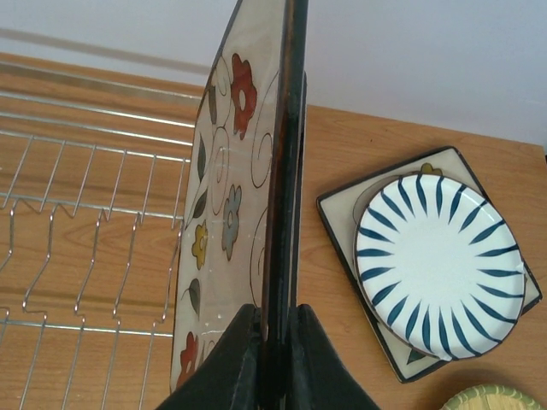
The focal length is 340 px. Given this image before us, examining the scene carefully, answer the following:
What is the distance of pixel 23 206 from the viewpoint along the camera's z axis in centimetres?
33.0

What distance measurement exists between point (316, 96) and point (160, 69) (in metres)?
0.187

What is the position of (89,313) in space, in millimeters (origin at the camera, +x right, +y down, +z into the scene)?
(-174, 105, 313)

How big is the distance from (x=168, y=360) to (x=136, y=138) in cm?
23.4

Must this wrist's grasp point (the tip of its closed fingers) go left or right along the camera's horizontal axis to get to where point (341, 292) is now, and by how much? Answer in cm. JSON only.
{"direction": "right", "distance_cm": 7.3}

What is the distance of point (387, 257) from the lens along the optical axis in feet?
1.195

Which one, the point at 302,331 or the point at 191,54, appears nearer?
the point at 302,331

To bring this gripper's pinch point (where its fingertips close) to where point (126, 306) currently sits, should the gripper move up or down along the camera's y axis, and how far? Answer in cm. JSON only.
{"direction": "down", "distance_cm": 6.7}

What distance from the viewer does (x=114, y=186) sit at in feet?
1.150

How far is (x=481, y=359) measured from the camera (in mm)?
369

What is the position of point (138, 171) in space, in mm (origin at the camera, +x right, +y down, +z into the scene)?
(-146, -35, 362)

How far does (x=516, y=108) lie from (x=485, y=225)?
14.9 centimetres

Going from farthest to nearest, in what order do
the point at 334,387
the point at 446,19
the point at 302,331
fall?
the point at 446,19, the point at 302,331, the point at 334,387

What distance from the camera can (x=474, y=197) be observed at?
0.399 metres

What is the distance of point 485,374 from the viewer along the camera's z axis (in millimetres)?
364

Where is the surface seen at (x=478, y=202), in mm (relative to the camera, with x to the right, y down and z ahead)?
(246, -1, 399)

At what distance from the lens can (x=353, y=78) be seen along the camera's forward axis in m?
0.373

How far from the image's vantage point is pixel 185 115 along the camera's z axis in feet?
1.281

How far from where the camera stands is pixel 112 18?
0.317 metres

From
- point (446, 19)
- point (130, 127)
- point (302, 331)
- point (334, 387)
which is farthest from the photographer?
point (130, 127)

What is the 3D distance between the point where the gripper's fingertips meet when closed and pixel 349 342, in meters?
0.288

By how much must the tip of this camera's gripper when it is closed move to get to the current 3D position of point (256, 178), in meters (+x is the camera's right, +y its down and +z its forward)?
(-0.007, -0.041, 0.019)

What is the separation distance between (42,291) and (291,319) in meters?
0.326

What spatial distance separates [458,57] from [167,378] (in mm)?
420

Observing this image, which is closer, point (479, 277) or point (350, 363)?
point (350, 363)

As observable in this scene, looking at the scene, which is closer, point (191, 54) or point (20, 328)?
point (20, 328)

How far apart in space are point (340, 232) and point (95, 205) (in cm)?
25.9
